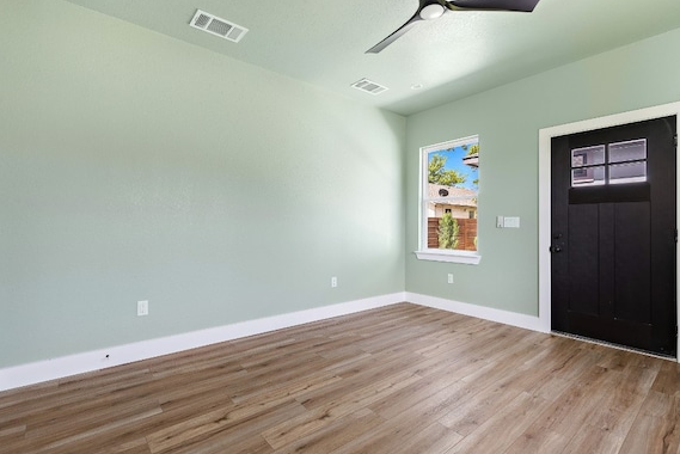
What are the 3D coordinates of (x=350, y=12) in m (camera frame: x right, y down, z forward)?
(0.09, -1.67, 2.56)

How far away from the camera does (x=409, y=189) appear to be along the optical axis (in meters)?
4.96

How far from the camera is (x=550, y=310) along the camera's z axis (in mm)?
3441

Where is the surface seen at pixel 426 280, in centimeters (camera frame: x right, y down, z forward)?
(125, 77, 469)

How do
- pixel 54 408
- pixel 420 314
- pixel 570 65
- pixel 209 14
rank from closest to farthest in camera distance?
1. pixel 54 408
2. pixel 209 14
3. pixel 570 65
4. pixel 420 314

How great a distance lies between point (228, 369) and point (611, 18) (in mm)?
4115

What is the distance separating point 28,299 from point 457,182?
14.9ft

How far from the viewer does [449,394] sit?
219 cm

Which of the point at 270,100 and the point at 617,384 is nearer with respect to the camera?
the point at 617,384

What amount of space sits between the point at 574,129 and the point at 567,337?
2.12m

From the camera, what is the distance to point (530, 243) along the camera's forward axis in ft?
11.9

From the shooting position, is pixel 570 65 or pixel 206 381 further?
pixel 570 65

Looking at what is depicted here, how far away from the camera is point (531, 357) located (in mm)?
2797

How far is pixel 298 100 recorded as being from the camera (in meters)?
3.79

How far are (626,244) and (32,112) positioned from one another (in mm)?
4985

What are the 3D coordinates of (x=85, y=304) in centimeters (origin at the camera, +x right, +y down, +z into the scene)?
(-198, 60, 255)

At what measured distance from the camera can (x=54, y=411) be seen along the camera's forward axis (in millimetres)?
1994

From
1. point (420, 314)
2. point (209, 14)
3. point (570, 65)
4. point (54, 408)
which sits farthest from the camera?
point (420, 314)

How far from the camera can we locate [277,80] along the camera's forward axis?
3.62 m

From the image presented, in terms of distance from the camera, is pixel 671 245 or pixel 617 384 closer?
pixel 617 384

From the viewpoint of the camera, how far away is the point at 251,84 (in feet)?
11.2

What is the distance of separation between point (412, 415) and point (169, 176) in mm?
2718

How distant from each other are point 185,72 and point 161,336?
2.39m
